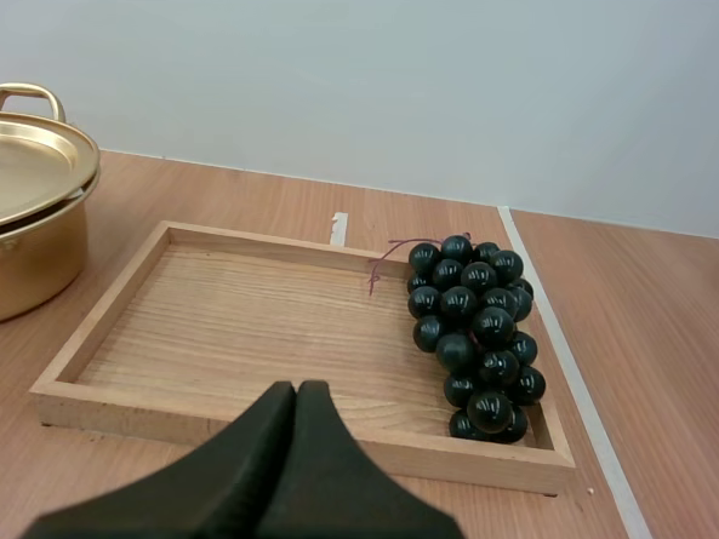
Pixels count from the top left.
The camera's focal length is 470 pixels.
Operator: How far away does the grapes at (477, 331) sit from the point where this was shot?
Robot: ~24 centimetres
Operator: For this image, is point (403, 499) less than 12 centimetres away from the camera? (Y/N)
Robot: Y
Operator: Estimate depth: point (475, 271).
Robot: ~27 centimetres
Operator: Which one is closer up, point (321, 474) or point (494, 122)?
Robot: Point (321, 474)
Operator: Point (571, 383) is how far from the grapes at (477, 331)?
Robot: ~10 centimetres
